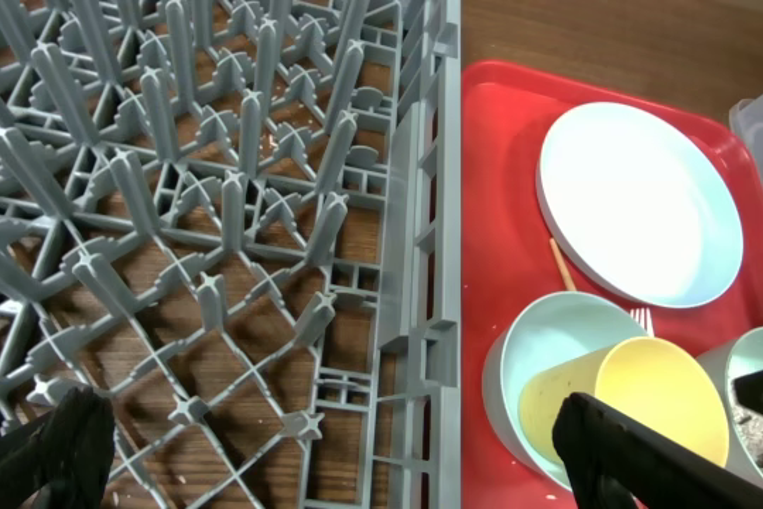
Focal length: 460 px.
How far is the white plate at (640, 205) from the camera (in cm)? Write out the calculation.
Real span ≈ 18.4 cm
Opposite edges: (554, 124), (724, 293)
Span in the image = √((724 − 554)² + (293 − 124)²) = 240 px
Depth = focal length × real span ÷ span in the image = 460 × 18.4 ÷ 240 = 35.3 cm
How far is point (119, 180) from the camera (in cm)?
22.2
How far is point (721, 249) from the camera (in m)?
0.372
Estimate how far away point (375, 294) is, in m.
0.294
